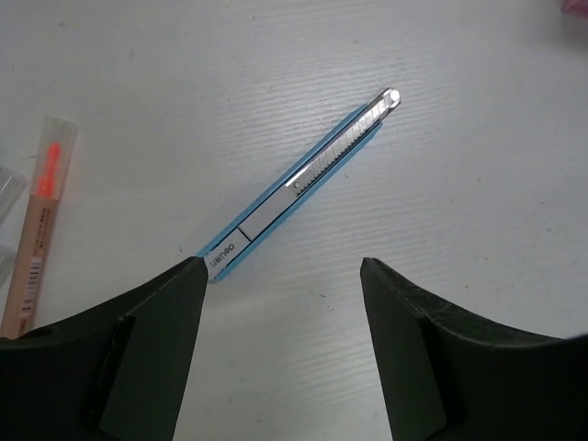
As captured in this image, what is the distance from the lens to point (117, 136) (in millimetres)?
180

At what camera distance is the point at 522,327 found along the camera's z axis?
0.218 metres

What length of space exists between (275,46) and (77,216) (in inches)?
5.27

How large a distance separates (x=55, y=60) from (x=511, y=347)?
0.217 metres

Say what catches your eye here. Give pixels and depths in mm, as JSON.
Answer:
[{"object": "light-blue cutter", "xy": [298, 187], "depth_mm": 191}]

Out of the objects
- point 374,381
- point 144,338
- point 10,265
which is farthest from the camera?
point 374,381

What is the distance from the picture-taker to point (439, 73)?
0.672ft

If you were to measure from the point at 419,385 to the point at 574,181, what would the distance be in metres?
0.211

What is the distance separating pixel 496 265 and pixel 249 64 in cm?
18.3

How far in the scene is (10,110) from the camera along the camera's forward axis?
172 millimetres

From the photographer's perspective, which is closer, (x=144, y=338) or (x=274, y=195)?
(x=144, y=338)

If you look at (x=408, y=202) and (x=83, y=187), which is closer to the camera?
(x=83, y=187)

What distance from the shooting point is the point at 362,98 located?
0.198m

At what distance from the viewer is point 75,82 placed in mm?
176

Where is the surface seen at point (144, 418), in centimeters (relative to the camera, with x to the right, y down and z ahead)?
(-3.8, 4.8, 8.9)

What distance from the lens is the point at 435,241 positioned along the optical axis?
208mm

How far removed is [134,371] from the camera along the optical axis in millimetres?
84

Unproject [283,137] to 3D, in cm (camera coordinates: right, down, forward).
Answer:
(-0.7, -4.7, 19.2)
